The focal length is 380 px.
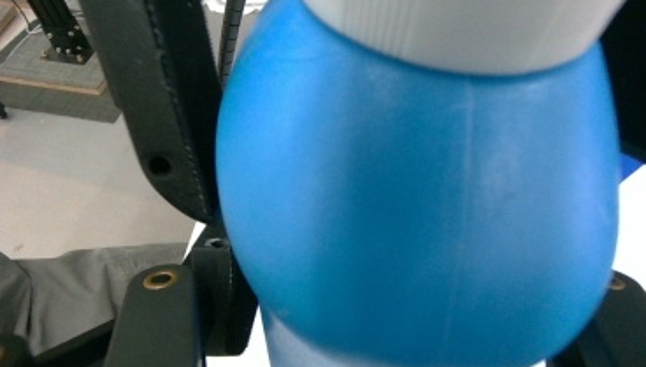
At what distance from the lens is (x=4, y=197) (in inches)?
43.42

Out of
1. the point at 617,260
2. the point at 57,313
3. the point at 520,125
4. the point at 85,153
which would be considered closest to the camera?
the point at 520,125

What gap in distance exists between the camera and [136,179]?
1149mm

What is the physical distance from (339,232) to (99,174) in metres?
1.298

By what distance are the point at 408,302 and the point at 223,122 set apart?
0.137ft

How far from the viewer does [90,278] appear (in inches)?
15.94

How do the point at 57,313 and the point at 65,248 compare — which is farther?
the point at 65,248

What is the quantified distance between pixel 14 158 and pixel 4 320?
1066 millimetres

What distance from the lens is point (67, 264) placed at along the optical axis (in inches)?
16.27

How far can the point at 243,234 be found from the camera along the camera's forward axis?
0.060 m

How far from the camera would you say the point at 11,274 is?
38.4cm

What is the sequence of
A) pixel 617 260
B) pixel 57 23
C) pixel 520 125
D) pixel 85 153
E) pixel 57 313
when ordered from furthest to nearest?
1. pixel 57 23
2. pixel 85 153
3. pixel 57 313
4. pixel 617 260
5. pixel 520 125

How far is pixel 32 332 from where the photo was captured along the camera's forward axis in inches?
14.19

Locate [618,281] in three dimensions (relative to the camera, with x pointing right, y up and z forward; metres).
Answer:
(0.059, -0.020, 0.075)

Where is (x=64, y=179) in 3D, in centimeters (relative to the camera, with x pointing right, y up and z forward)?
(-78.0, 1.0, 114.0)

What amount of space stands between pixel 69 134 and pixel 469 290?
4.831 ft

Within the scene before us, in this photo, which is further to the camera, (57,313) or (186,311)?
(57,313)

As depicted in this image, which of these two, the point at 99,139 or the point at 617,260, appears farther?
the point at 99,139

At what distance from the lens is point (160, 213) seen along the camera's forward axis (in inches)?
42.77

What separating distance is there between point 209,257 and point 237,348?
2.0cm

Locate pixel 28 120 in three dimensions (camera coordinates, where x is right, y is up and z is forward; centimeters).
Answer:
(-98.6, 21.2, 127.1)

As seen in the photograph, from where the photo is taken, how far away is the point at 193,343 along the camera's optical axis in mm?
61

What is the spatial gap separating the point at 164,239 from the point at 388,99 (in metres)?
1.107
